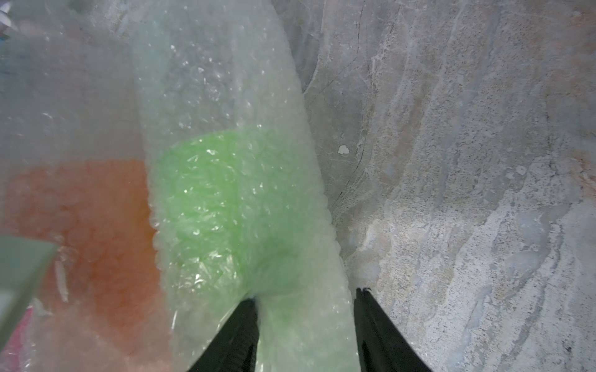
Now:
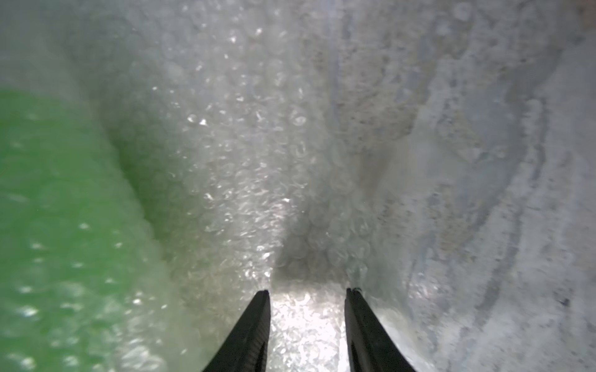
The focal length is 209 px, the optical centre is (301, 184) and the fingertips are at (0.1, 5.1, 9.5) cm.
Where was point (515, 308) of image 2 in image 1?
[538, 347]
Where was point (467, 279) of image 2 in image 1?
[509, 321]
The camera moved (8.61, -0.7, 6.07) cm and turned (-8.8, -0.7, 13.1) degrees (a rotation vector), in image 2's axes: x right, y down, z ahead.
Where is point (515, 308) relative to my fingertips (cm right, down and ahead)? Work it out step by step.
In image 1: (538, 347)
Lens distortion: small, but non-square pixels can throw off triangulation
Depth ≈ 8.5 cm
Right of the camera ≈ 8.7 cm
Down from the camera ≈ 4.7 cm
From the fingertips = (right, down, depth) - fingertips = (8.7, 4.7, 8.5) - (0.1, 5.1, 9.5) = (8.6, -0.4, -1.0) cm
Between the fingers? no
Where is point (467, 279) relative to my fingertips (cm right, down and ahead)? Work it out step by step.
In image 1: (509, 321)
Lens distortion: small
Corrected for the turn = (509, 321) rotated by (8.8, 0.7, -13.1) degrees = (521, 234)
Shift in x = 521 - 467 = 54 px
Pixels from centre = 521 - 301 = 220 px
Depth = (focal length · move right - pixels from centre · move ahead) / shift = (209 · 8.61 - 220 · 6.07) / 54 = (1799.49 - 1335.4) / 54 = 464.09 / 54 = 8.6 cm
Right of the camera ≈ 6.9 cm
Down from the camera ≈ 3.6 cm
From the fingertips = (right, down, depth) - fingertips = (6.9, 3.6, 8.6) - (0.1, 5.1, 9.5) = (6.8, -1.5, -0.9) cm
Between the fingers? no
